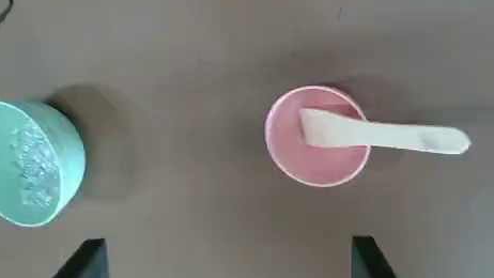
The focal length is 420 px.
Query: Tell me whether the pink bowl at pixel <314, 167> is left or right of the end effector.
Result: Hmm, right.
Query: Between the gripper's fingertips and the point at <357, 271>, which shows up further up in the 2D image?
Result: In the 2D image, the gripper's fingertips appear further up.
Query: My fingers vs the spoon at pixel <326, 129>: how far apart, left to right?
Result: Best guess: 90 mm to the right.
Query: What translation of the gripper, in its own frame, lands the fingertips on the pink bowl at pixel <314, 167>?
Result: Shift 78 mm to the right, 71 mm down and 334 mm forward.
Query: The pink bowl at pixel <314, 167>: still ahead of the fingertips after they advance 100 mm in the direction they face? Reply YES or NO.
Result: YES
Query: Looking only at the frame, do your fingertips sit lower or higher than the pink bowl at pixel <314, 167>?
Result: The fingertips are lower in the frame.
